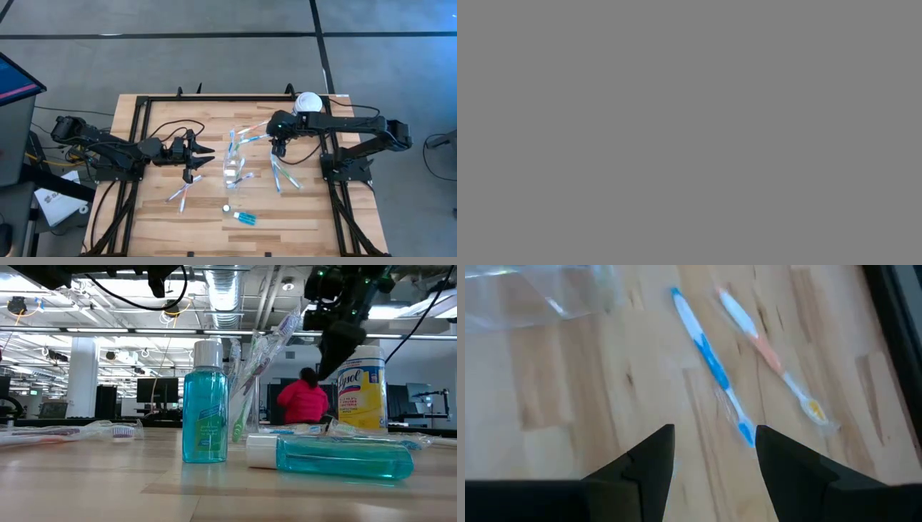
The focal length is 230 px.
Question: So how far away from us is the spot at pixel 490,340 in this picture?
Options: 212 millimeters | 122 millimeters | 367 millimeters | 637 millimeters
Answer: 212 millimeters

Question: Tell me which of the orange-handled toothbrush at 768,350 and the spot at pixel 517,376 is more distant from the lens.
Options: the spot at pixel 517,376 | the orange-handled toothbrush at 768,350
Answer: the orange-handled toothbrush at 768,350

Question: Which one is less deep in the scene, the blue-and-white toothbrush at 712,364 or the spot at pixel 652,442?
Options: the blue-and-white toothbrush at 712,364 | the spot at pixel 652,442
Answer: the spot at pixel 652,442

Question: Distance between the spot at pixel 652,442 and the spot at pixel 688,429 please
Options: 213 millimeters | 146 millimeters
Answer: 146 millimeters

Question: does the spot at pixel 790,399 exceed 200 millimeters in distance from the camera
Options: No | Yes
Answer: Yes

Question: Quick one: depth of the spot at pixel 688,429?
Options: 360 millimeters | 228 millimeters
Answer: 228 millimeters

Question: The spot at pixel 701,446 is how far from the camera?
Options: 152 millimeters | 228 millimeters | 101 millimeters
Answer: 228 millimeters

